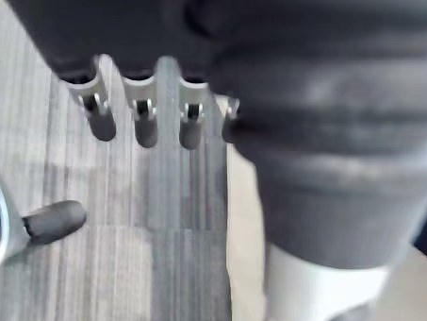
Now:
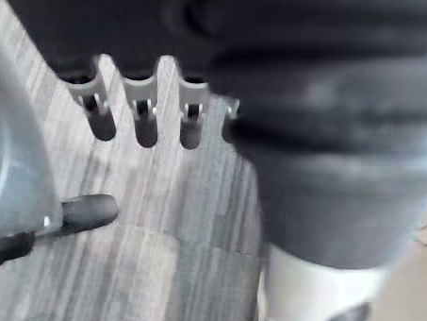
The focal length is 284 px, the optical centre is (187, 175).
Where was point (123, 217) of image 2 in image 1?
[91, 219]
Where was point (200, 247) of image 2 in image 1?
[172, 233]
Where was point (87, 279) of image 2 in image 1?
[69, 287]
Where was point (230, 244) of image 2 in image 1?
[199, 224]
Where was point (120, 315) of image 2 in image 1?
[109, 312]
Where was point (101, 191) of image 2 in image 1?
[64, 197]
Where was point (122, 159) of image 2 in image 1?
[79, 161]
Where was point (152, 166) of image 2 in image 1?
[110, 164]
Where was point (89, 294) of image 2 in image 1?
[74, 299]
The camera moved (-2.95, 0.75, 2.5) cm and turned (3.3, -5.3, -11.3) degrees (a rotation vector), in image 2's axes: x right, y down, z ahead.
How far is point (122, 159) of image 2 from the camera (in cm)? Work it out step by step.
In image 1: (79, 161)
Lens distortion: small
Corrected for the turn = (79, 161) rotated by (-3.3, 5.3, 11.3) degrees = (111, 160)
Parallax in x = 111 - 122 = -11 px
Pixels from centre = 111 - 187 = -76 px
Depth = (focal length * move right - pixels from centre * move ahead) / parallax = (284 * (-2.95) - (-76) * 2.5) / (-11) = (-837.8 - (-190)) / (-11) = -647.8 / (-11) = 58.9 cm
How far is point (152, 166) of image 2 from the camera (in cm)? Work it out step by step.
In image 1: (110, 164)
Lens distortion: small
Corrected for the turn = (110, 164) rotated by (-3.3, 5.3, 11.3) degrees = (140, 168)
Parallax in x = 140 - 152 = -12 px
Pixels from centre = 140 - 187 = -47 px
Depth = (focal length * move right - pixels from centre * move ahead) / parallax = (284 * (-2.95) - (-47) * 2.5) / (-12) = (-837.8 - (-117.5)) / (-12) = -720.3 / (-12) = 60.0 cm
